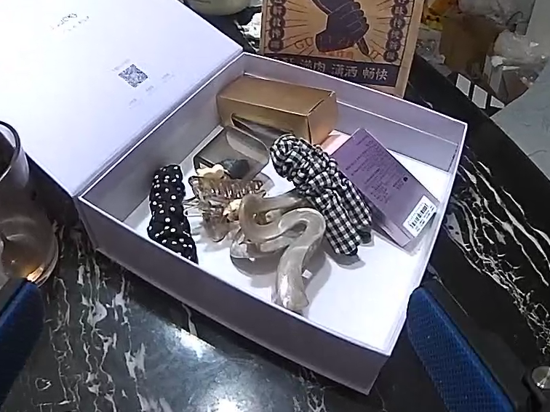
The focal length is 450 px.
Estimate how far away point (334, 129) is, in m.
0.41
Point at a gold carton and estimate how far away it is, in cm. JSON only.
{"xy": [275, 105], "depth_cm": 36.5}
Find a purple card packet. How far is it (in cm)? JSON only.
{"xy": [384, 185], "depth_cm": 32.0}
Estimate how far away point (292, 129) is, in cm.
35.8
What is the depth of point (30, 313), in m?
0.10
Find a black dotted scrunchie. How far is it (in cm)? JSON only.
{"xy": [169, 207], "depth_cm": 32.4}
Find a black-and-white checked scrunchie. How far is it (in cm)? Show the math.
Position in the image: (319, 178)
Edge pixels: (287, 133), (359, 246)
Size in pixels = √((359 − 287)² + (246 − 133)²) = 134 px
Real size ≈ 9.5 cm
Distance = focal length × real size / size in pixels = 450 × 9.5 / 134 = 31.9 cm
